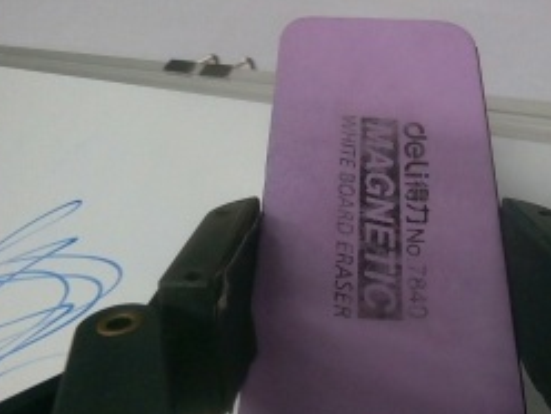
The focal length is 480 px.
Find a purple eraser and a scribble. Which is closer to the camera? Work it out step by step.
Purple eraser: at (381, 397), depth ≈ 8.0 cm
Scribble: at (27, 261), depth ≈ 21.6 cm
Compare the depths: 8.0 < 21.6
Closer: purple eraser
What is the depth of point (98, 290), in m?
0.194
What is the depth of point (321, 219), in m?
0.094
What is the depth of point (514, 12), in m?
0.219
